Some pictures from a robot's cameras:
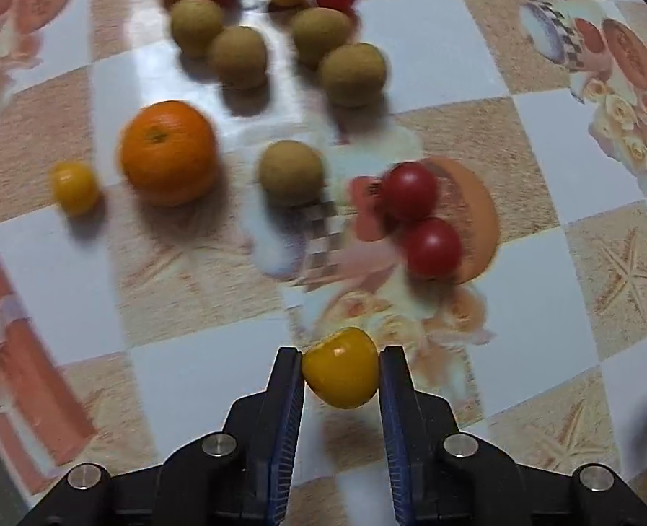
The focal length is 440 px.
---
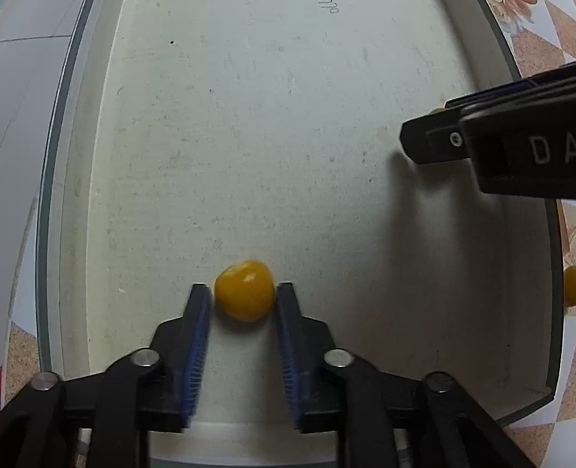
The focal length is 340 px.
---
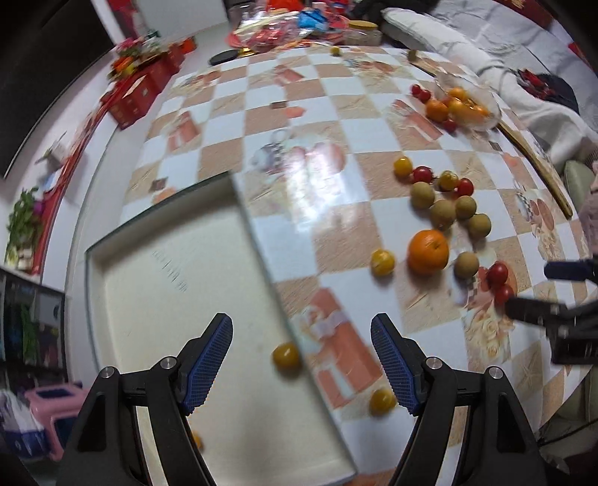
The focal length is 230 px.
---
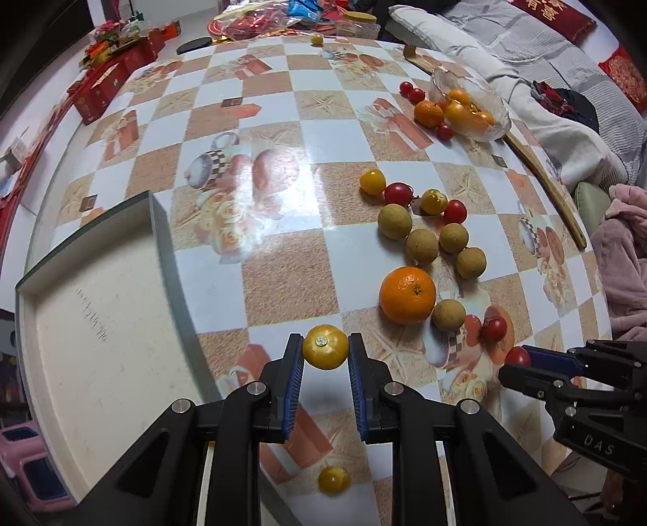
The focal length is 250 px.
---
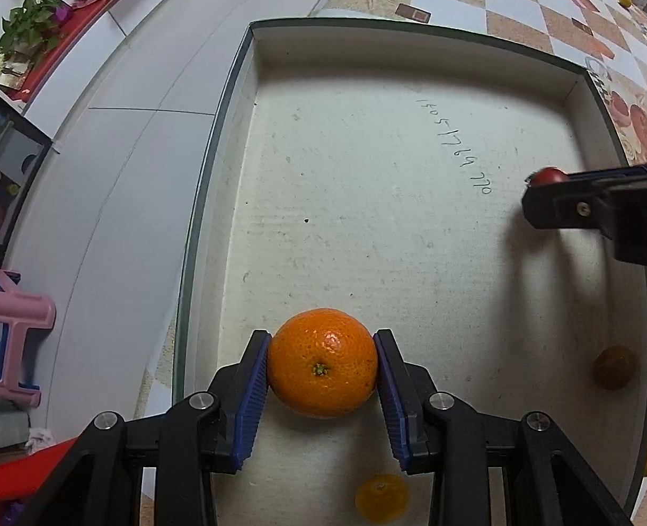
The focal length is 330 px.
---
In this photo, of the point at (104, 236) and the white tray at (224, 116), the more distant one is the point at (104, 236).
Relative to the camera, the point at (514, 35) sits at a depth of 18.3 centimeters.
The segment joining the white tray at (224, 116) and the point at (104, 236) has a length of 92.2 centimeters.
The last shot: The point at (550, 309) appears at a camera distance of 12.9 centimeters.
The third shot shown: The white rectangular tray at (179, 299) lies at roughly 19.8 centimeters from the camera.
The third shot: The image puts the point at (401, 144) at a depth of 24.6 centimeters.
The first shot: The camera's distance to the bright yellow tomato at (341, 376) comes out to 11.8 centimeters.
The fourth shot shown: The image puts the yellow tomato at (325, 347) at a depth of 10.9 centimeters.
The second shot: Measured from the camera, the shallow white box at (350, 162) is 14.2 centimeters away.
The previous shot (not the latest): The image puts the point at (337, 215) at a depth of 19.5 centimeters.
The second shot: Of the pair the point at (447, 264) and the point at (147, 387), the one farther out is the point at (447, 264).
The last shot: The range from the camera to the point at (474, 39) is 13.8 centimeters.
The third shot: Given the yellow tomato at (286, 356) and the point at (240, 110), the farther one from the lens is the point at (240, 110).
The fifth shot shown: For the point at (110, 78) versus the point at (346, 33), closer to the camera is the point at (346, 33).
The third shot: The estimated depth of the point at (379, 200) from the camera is 22.2 centimeters.
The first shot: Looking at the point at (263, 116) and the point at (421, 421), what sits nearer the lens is the point at (421, 421).
